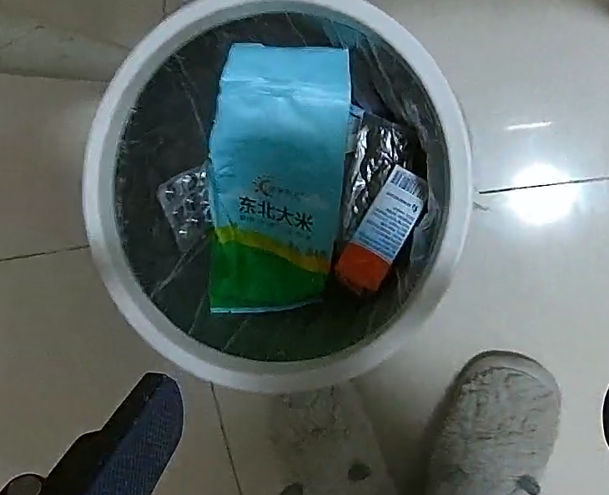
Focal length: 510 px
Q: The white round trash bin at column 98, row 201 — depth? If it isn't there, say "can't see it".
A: ~32.8 centimeters
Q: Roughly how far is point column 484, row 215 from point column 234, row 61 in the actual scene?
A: ~31.5 centimeters
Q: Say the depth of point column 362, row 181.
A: ~34.4 centimeters
